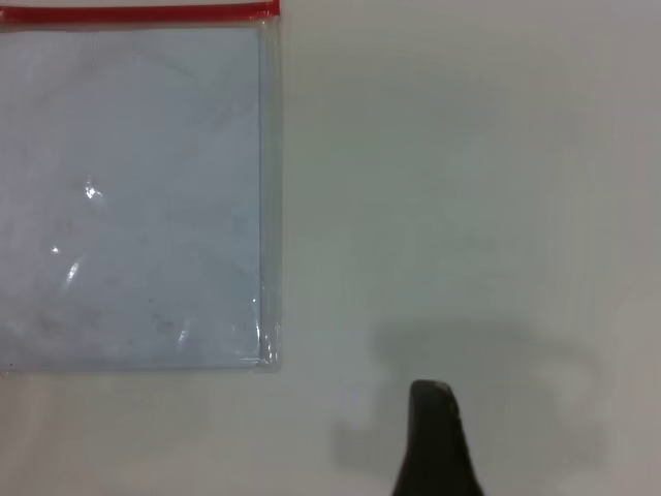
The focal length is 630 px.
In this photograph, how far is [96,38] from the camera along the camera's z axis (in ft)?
1.38

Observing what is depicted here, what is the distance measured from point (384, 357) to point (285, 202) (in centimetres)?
11.6

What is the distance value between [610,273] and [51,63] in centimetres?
38.5

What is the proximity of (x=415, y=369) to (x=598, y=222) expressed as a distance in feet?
0.49

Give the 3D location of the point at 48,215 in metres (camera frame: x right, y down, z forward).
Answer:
(-0.176, -0.024, 0.403)

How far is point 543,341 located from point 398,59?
0.20m

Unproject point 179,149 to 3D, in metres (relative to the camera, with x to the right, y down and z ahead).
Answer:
(-0.095, -0.068, 0.409)

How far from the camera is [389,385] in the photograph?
0.39 m

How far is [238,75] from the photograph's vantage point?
41.7 centimetres

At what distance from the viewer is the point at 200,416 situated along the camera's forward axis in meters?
0.38

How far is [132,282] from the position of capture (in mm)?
396

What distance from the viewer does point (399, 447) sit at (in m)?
0.38

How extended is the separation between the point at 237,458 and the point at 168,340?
8.3 centimetres

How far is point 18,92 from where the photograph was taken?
41.6 cm

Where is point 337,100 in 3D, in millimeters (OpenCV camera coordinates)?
(8, -100, 413)

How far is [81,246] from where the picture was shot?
0.40 metres

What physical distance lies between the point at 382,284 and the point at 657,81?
0.736 ft

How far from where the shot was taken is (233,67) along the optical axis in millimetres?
418
